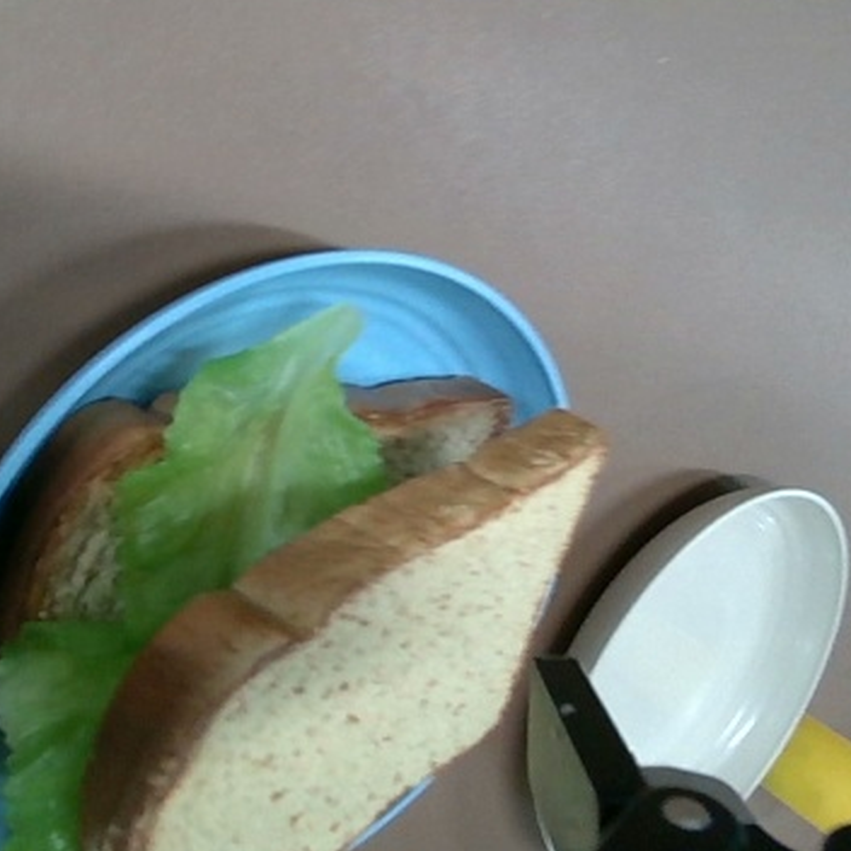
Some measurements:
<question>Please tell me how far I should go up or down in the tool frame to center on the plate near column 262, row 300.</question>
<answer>up: 6.1 centimeters</answer>
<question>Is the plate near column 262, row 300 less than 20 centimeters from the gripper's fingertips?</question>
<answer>yes</answer>
